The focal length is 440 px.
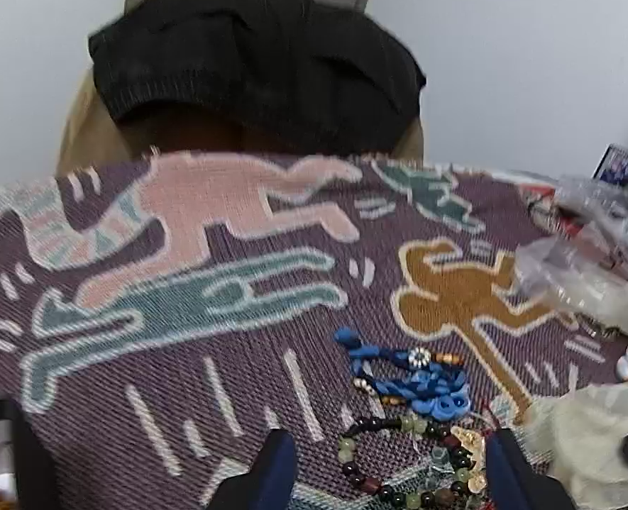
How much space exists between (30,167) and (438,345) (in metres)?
1.67

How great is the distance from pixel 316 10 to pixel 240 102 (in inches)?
7.45

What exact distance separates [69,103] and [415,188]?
141.4cm

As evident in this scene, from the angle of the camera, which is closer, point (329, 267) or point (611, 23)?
point (329, 267)

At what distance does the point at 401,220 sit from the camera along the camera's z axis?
40.4cm

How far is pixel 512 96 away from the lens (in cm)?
98.3

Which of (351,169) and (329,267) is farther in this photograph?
(351,169)

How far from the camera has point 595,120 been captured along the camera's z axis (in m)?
0.78

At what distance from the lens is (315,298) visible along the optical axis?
300 millimetres

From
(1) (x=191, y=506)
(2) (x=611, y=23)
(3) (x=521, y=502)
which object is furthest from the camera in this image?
(2) (x=611, y=23)

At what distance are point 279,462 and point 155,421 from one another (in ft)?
0.43

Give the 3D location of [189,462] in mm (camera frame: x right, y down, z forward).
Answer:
(-65, 98, 193)

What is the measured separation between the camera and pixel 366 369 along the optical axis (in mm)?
258

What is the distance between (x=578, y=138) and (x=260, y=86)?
2.293 feet

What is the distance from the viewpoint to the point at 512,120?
995mm

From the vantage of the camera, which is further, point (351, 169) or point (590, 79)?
point (590, 79)

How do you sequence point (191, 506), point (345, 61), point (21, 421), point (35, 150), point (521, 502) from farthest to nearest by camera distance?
point (35, 150), point (345, 61), point (191, 506), point (21, 421), point (521, 502)

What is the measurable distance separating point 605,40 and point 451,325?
845 mm

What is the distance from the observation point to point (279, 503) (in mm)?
96

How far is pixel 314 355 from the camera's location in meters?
0.26

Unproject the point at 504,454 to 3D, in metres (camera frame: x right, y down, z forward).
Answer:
(0.044, 0.047, 0.088)

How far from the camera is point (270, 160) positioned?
0.40 m

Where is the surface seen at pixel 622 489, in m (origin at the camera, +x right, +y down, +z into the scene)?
(0.155, 0.116, 0.157)
